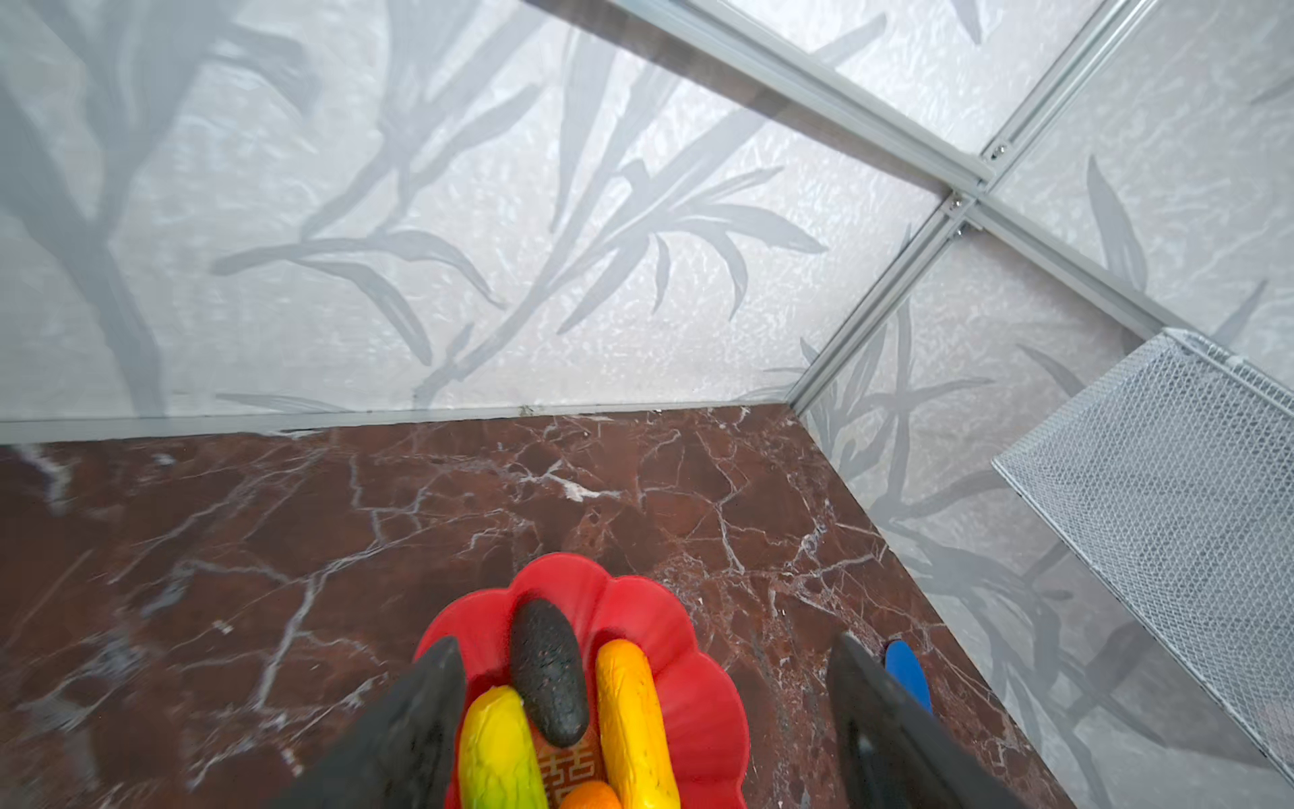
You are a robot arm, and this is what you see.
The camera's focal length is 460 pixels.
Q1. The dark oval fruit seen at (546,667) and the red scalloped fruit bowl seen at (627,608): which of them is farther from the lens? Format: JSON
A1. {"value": "red scalloped fruit bowl"}

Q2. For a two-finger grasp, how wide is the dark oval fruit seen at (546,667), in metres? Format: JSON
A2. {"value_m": 0.049}

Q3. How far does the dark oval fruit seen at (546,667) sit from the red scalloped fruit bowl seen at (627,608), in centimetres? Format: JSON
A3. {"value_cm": 8.9}

